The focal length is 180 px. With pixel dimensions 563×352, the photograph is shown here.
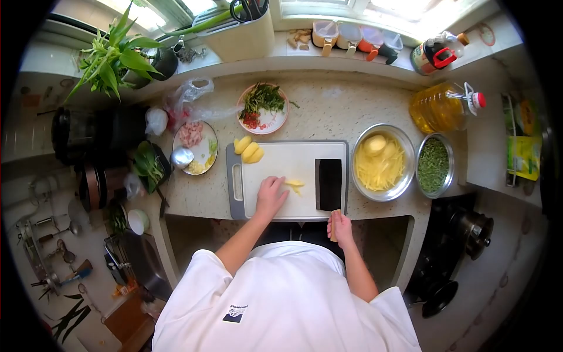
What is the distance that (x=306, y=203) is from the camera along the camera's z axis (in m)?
0.63

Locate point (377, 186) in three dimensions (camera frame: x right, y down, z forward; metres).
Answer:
(0.351, 0.049, 0.558)

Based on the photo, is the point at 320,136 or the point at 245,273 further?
the point at 320,136

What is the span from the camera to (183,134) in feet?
2.01

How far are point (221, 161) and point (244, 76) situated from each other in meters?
0.32

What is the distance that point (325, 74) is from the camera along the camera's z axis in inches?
21.46

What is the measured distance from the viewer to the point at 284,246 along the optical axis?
1.827ft

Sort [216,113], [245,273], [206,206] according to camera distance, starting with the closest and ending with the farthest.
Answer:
[245,273], [216,113], [206,206]

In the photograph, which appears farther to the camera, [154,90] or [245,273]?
[154,90]

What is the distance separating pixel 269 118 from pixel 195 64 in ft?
1.06

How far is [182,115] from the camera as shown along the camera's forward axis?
0.54m

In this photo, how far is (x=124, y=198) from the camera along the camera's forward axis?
2.397 ft

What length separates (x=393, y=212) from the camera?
611 millimetres

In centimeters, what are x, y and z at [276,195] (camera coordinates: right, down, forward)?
(0.0, 7.4, 58.1)

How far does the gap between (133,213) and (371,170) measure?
41.41 inches

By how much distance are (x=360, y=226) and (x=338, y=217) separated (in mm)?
1069

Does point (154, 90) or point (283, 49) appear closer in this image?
point (283, 49)

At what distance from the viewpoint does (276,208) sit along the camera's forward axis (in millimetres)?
574

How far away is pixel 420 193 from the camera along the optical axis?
584 millimetres

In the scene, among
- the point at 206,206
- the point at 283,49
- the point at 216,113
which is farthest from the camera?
the point at 206,206

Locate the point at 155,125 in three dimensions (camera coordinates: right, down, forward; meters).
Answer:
(-0.461, -0.177, 0.564)

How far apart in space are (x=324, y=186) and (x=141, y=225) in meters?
0.84

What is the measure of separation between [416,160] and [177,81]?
2.996ft
